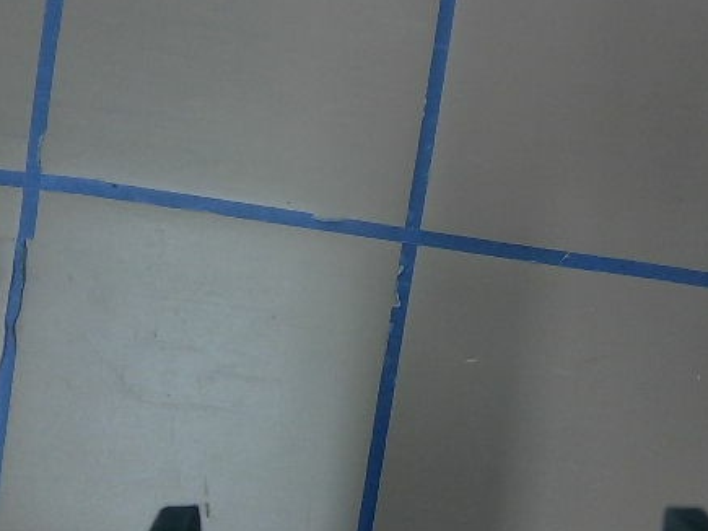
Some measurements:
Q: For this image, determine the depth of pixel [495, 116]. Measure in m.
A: About 0.48 meters from the camera.
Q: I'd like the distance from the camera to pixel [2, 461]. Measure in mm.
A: 490 millimeters.
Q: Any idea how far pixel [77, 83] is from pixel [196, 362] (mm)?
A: I'd say 190 millimeters.
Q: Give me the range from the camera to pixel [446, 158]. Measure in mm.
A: 479 millimeters, roughly.
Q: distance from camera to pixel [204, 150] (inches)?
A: About 19 inches.
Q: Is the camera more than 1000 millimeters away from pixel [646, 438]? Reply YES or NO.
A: NO
